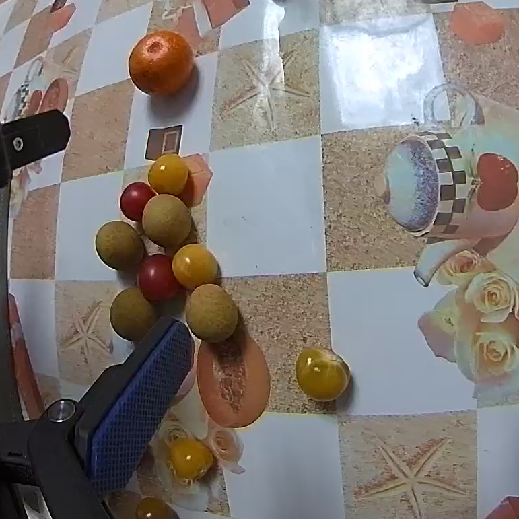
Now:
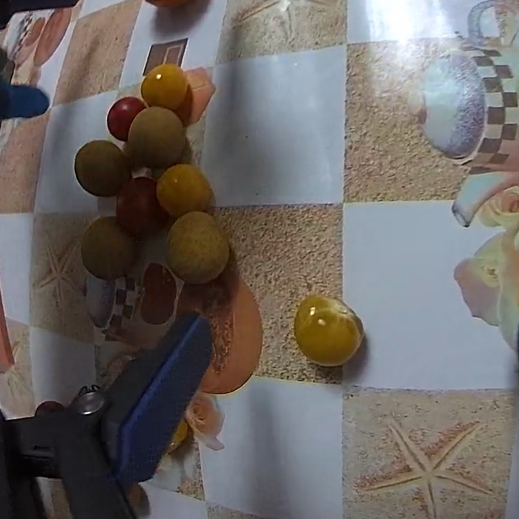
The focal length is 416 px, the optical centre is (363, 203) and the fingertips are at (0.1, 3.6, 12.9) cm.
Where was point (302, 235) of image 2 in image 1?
[296, 299]
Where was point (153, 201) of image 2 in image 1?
[168, 275]
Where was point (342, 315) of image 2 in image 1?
[332, 362]
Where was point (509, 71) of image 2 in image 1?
[459, 151]
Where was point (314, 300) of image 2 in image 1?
[310, 351]
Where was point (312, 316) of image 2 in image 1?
[309, 365]
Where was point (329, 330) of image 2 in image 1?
[323, 374]
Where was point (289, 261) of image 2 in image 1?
[287, 320]
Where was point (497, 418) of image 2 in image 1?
[462, 433]
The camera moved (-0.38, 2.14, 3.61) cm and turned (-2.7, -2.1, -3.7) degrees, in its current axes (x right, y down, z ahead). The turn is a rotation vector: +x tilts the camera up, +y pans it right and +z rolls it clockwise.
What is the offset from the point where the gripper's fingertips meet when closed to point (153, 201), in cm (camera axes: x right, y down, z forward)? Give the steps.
Same point in image 1: (168, 275)
Lens distortion: too large to triangulate
Estimated depth ≈ 15.2 cm
Right of the camera ≈ -8.5 cm
Down from the camera ≈ -0.1 cm
Offset = (right, down, depth) − fingertips = (-8.5, -0.1, 15.2) − (0.1, 3.6, 12.9) = (-8.6, -3.7, 2.3) cm
If I closed now, would that point be between the fingertips? no
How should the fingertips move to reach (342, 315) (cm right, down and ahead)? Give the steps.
Same point in image 1: (332, 362)
Lens distortion: too large to triangulate
Estimated depth ≈ 12.7 cm
Right of the camera = (x − centre x) × depth ÷ focal length = (342 − 363) × 12.7 ÷ 416 = -0.6 cm
Down from the camera = (y − centre y) × depth ÷ focal length = (315 − 203) × 12.7 ÷ 416 = 3.4 cm
Offset = (right, down, depth) − fingertips = (-0.6, 3.4, 12.7) − (0.1, 3.6, 12.9) = (-0.7, -0.2, -0.2) cm
If I closed now, would that point be between the fingertips? yes
